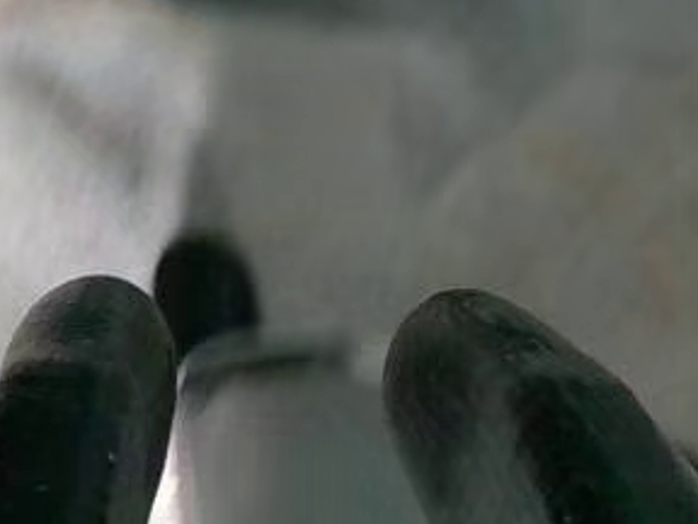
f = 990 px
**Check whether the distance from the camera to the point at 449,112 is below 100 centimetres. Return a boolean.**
True

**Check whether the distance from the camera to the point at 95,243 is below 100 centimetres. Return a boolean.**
True

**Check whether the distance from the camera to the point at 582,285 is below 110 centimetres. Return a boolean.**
True

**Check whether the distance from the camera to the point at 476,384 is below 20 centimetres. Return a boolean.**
True

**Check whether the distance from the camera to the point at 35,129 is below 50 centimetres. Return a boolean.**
False

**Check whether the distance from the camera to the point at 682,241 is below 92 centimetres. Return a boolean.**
True

